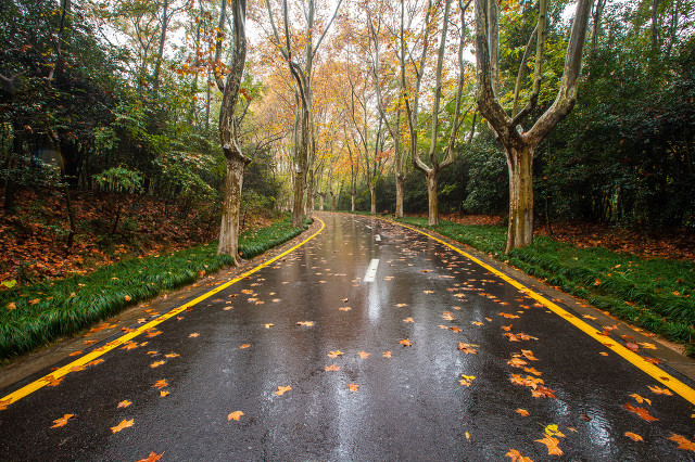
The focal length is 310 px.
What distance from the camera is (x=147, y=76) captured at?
31.9ft

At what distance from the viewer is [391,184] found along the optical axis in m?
34.9

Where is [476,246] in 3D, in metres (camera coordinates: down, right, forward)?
(0.50, 4.10, 9.78)

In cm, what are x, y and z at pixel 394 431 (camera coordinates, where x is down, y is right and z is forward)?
(126, 30, 194)

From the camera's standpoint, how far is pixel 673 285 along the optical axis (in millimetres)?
4477

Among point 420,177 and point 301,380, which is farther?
point 420,177

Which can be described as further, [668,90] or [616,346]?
[668,90]

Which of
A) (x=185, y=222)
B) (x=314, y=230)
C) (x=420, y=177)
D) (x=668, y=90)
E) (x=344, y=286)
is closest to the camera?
(x=344, y=286)

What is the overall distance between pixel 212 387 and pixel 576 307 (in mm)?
4689

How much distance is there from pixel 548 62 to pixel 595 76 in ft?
11.2

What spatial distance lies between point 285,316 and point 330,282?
72.1 inches

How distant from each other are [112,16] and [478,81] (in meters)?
13.9

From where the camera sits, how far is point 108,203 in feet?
31.4

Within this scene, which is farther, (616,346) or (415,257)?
(415,257)

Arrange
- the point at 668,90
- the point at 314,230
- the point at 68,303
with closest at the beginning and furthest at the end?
1. the point at 68,303
2. the point at 668,90
3. the point at 314,230

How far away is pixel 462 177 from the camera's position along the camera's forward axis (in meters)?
23.9

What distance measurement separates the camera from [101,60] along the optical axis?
930 centimetres

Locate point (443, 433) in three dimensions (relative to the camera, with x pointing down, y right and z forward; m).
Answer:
(1.26, 0.60, 1.91)

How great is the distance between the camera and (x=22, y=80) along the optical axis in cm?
589

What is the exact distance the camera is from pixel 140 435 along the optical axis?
193cm

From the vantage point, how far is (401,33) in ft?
53.0

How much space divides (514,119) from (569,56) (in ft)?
5.45

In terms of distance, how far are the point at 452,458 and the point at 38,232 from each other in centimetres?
923
